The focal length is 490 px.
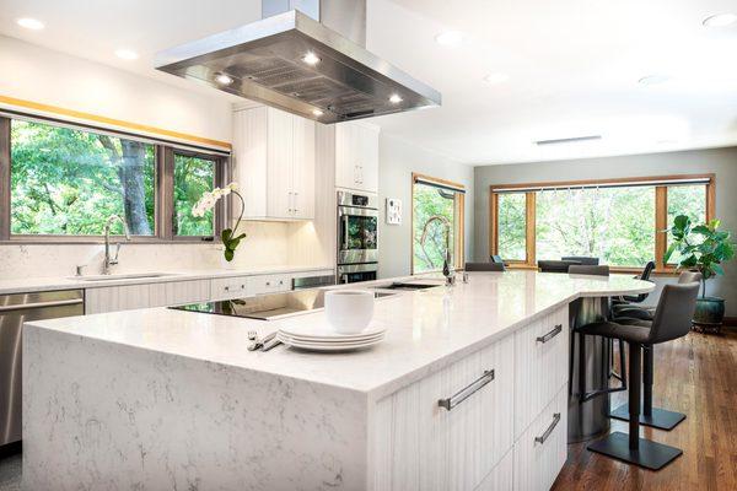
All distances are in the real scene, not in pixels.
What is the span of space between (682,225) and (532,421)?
5969mm

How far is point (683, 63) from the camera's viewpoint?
11.5 feet

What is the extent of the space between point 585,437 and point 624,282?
3.36 feet

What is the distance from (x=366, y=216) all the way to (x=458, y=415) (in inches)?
162

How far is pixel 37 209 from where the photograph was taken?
328 cm

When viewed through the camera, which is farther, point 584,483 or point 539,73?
point 539,73

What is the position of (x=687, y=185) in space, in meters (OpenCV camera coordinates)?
(4.55, -0.85, 6.95)

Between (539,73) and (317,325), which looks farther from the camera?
(539,73)

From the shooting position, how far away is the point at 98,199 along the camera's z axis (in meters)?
3.64

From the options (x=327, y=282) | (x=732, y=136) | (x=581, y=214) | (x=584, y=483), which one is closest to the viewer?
(x=584, y=483)

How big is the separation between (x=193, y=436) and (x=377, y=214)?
4622 mm

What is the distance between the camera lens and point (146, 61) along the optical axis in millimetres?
3496

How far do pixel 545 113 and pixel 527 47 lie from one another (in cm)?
184

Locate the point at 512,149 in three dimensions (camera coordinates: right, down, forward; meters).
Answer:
(2.04, -1.36, 6.88)

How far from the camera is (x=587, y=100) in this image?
445 cm

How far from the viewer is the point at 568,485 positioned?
230 cm

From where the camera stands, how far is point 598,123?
5.32 m

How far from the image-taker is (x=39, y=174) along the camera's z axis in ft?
10.8

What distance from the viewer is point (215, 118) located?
438 cm

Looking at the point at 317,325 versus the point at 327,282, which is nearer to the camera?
the point at 317,325

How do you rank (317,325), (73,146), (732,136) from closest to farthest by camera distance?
(317,325)
(73,146)
(732,136)

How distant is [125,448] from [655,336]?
2.32 metres

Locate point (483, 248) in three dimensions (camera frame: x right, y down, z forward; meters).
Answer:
(2.01, 0.05, 8.51)
